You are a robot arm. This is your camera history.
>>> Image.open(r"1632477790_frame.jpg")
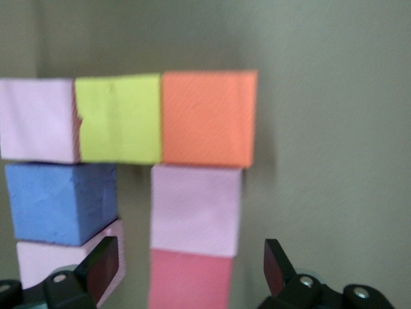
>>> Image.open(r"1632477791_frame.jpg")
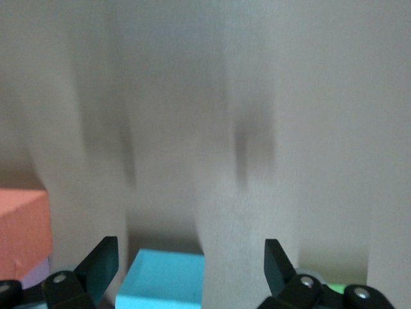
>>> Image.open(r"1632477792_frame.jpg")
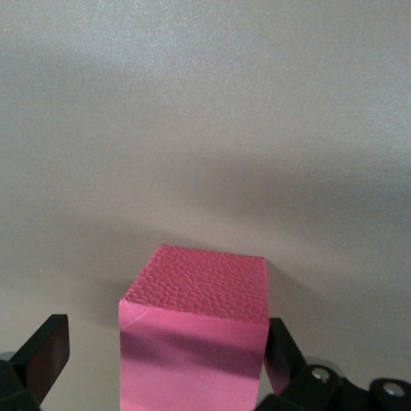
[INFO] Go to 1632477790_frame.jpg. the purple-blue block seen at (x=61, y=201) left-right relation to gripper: left
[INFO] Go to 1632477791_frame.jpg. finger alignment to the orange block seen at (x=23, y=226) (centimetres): 13.7 to the left, 0.4 up
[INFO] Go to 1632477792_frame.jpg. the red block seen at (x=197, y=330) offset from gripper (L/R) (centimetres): 1.4 to the right
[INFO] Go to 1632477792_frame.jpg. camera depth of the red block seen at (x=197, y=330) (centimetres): 12.9
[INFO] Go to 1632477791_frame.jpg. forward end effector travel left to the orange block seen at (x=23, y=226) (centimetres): 3.3
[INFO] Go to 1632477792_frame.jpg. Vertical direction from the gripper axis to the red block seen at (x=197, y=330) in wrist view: up
